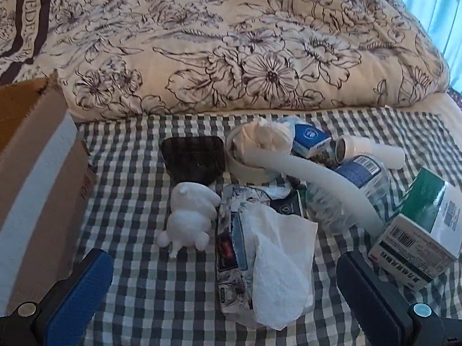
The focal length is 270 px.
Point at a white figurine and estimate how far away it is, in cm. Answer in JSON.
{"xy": [193, 202], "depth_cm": 26.6}
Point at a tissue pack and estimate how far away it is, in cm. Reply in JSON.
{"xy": [235, 249], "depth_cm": 21.4}
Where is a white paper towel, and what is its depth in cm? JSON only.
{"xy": [284, 239], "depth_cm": 22.7}
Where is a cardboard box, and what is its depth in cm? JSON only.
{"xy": [419, 243], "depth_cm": 19.3}
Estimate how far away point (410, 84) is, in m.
0.381
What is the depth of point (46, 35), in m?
0.491
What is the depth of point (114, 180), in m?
0.332
